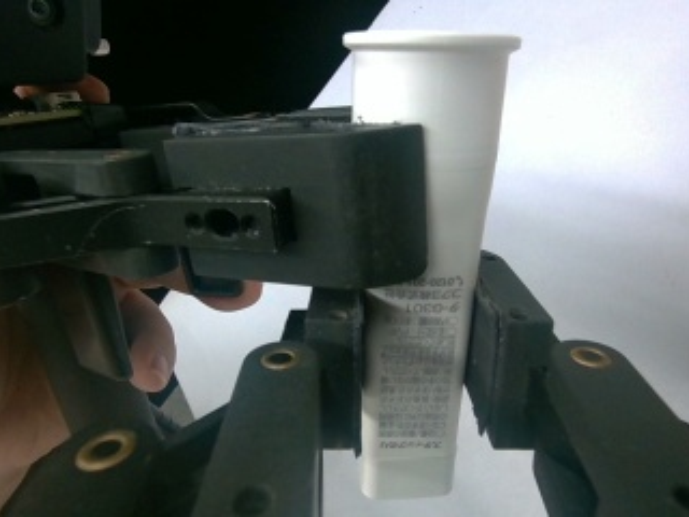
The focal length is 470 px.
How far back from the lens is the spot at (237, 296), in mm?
Estimated at 139 millimeters.
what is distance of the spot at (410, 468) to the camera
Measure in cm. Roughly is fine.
The spot at (410, 468) sits about 9 centimeters away.
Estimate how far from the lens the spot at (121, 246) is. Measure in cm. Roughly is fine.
About 7 centimeters from the camera.
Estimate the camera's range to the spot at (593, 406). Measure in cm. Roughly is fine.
Roughly 6 centimeters.
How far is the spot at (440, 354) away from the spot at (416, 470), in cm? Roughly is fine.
Approximately 3 centimeters.
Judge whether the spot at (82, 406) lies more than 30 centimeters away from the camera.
no
